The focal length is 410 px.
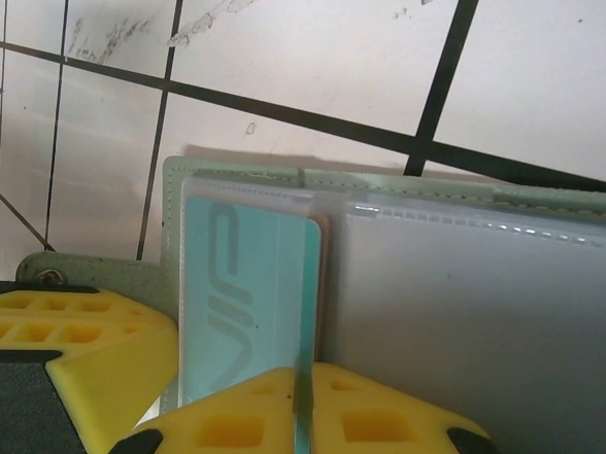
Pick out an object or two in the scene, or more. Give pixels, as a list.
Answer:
- clear sleeve [460,325]

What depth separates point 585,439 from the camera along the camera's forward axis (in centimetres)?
6.2

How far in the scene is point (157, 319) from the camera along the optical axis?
0.131 meters

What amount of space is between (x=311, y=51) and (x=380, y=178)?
38 millimetres

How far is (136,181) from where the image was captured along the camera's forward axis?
0.521 ft

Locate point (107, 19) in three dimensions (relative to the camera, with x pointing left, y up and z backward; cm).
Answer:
(8.2, 8.7, -17.0)

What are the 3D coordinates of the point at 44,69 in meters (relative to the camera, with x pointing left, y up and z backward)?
(0.139, 0.085, -0.217)

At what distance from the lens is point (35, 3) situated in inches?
8.74

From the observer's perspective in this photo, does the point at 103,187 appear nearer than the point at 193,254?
No

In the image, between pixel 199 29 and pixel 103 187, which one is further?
pixel 103 187

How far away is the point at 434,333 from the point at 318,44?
0.237ft

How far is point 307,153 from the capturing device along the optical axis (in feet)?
0.340

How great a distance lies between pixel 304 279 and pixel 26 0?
0.254m

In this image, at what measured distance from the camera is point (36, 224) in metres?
0.234

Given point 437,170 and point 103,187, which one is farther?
point 103,187

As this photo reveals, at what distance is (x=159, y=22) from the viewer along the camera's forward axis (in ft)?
0.476

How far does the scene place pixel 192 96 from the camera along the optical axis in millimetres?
134

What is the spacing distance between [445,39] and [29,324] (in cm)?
13.1
